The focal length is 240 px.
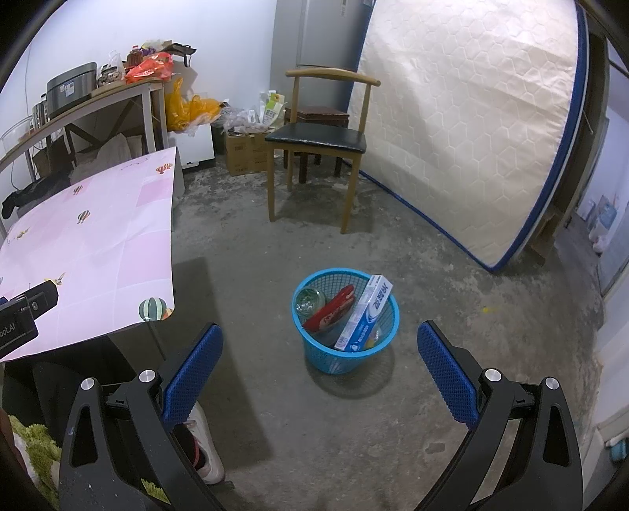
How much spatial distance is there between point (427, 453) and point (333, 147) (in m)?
0.994

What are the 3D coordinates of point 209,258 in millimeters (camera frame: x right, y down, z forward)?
(-436, -1, 873)

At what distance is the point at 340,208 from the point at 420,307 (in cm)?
65.9

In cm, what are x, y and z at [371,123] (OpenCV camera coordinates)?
(33.0, -88.4, 137.5)

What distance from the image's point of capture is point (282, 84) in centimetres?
149.8

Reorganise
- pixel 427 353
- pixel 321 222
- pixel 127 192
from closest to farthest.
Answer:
pixel 427 353 → pixel 127 192 → pixel 321 222

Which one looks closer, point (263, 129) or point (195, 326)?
point (195, 326)

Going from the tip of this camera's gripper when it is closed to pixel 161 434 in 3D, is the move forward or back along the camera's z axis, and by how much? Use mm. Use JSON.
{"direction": "back", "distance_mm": 90}

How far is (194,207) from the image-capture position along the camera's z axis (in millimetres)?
1134

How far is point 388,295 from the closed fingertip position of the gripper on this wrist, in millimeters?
431

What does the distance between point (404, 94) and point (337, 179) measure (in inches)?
27.07

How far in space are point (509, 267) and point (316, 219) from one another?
3.486ft

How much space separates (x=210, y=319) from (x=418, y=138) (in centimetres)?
128.1

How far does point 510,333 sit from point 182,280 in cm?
127.2

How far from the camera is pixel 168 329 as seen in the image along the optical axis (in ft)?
2.037

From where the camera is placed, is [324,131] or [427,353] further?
[324,131]

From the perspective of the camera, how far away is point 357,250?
0.983 meters

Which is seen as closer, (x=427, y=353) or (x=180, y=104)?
(x=427, y=353)

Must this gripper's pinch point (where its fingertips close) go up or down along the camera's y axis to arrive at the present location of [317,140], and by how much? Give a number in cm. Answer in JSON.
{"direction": "up", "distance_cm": 46.0}

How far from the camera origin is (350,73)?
0.854 meters

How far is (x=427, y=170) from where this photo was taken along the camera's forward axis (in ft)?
3.687

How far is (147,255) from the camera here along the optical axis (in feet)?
0.780

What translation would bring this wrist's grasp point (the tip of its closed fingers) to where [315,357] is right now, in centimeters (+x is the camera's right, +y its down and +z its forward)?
(-1.3, 18.3, 37.7)

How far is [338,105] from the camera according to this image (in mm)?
1549

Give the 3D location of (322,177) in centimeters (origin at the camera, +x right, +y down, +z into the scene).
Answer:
(0.9, -51.1, 146.9)

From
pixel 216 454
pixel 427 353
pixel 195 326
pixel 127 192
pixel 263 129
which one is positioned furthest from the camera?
pixel 263 129

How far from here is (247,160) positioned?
141.2 centimetres
